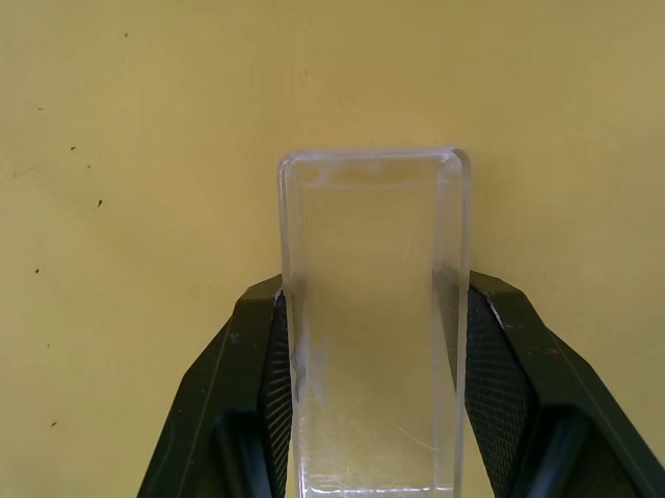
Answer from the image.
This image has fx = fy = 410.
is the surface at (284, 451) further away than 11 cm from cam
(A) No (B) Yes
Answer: A
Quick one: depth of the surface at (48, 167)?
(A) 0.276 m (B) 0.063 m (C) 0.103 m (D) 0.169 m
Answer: C
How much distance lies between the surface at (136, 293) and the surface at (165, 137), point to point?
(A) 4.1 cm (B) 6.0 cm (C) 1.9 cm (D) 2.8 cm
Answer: A
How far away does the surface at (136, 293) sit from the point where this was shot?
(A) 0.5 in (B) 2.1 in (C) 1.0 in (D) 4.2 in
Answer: D
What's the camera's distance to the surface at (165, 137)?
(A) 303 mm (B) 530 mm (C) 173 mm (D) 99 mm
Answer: D
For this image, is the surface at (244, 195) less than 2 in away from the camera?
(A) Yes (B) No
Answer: B
